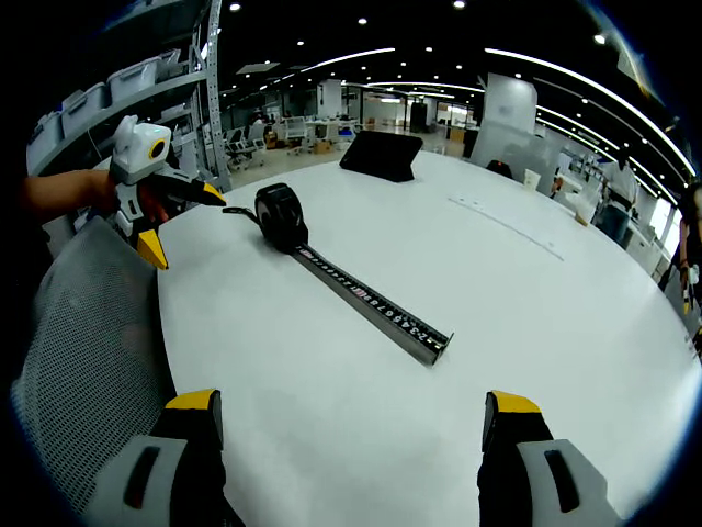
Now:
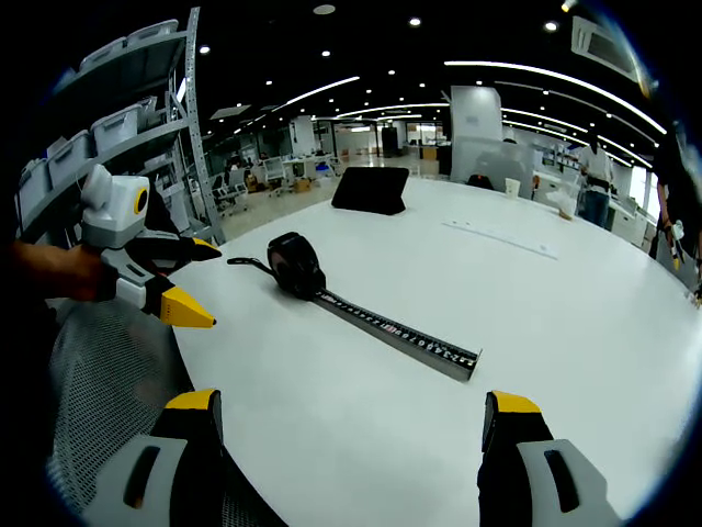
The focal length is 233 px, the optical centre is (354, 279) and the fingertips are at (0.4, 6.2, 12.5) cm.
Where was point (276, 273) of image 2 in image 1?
[261, 223]
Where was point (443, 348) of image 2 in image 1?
[412, 323]
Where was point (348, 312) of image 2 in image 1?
[322, 269]
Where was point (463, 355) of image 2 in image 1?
[432, 335]
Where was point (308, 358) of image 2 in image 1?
[272, 311]
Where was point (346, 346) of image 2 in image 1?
[312, 304]
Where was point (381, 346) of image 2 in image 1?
[349, 311]
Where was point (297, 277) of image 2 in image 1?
[278, 228]
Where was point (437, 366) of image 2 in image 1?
[401, 342]
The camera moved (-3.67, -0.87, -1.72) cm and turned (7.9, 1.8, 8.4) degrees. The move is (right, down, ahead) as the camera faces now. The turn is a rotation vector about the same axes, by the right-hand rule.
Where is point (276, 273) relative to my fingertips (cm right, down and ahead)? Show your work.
Match in image 1: (261, 223)
Lens distortion: too large to triangulate
Estimated depth ≈ 34.3 cm
Right of the camera ≈ -11.8 cm
Down from the camera ≈ -0.8 cm
Offset = (right, down, depth) - fingertips = (-11.8, -0.8, 34.3) - (0.4, 6.2, 12.5) = (-12.2, -7.0, 21.8) cm
Would closing now pinch that exact spot? no
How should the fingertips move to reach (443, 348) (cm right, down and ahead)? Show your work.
Match in image 1: (412, 323)
Lens distortion: too large to triangulate
Estimated depth ≈ 21.8 cm
Right of the camera ≈ 9.1 cm
Down from the camera ≈ 7.1 cm
Offset = (right, down, depth) - fingertips = (9.1, 7.1, 21.8) - (0.4, 6.2, 12.5) = (8.7, 0.9, 9.3) cm
Would closing now pinch that exact spot? no
